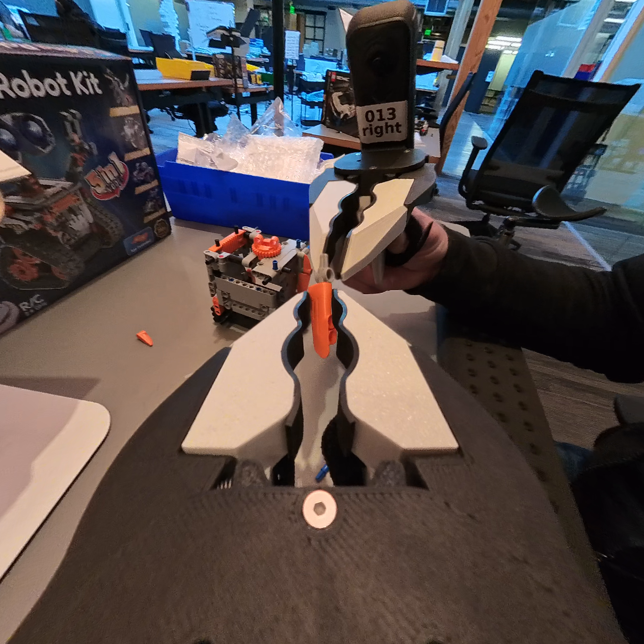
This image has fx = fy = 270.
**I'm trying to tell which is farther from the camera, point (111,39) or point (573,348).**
Point (111,39) is more distant.

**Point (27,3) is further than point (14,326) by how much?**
3763 millimetres farther.

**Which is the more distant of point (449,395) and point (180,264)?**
It would be point (180,264).

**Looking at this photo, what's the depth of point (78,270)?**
It's roughly 343 millimetres from the lens.

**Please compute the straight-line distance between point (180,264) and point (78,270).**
It comes to 119 millimetres.

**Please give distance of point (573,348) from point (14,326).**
approx 622 millimetres

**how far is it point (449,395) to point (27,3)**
Close to 7674 millimetres.

